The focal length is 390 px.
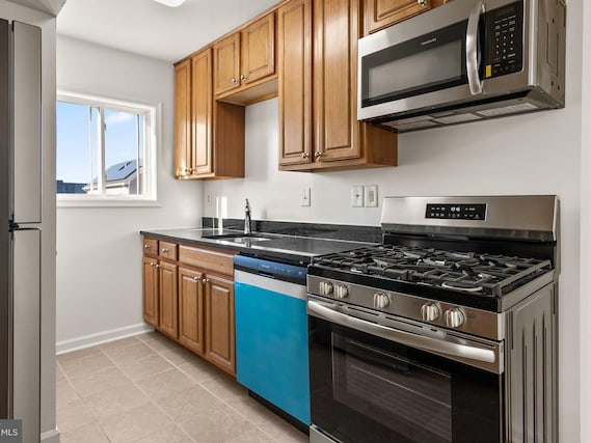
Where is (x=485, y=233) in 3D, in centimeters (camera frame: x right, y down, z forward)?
(81, 5, 169)

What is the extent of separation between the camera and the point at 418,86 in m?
1.65

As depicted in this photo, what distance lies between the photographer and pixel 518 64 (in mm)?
1375

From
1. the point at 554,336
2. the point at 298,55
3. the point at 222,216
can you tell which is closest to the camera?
the point at 554,336

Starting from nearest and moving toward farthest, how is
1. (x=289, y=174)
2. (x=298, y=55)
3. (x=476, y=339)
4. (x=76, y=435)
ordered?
(x=476, y=339) < (x=76, y=435) < (x=298, y=55) < (x=289, y=174)

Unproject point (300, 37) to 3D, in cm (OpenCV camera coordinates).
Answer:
(3, -105, 222)

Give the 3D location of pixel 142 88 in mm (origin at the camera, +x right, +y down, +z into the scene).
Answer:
(-1315, -1144, 3299)

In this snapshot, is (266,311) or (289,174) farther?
(289,174)

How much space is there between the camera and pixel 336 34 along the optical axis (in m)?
2.03

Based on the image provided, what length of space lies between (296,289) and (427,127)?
3.37ft

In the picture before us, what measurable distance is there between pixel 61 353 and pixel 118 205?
1206 millimetres

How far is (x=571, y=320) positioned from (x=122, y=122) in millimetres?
3342

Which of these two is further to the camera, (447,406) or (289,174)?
(289,174)

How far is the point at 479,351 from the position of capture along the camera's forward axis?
3.75 ft

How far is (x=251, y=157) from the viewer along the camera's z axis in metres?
3.13

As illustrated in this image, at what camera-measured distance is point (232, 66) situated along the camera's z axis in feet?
9.14

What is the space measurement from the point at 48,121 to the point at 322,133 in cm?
128

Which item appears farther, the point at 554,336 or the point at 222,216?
the point at 222,216

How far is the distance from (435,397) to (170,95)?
320cm

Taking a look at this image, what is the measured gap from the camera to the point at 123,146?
331 cm

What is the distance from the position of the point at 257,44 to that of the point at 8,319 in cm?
221

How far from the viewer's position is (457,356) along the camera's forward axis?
118 centimetres

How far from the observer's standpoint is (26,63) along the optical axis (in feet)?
3.60
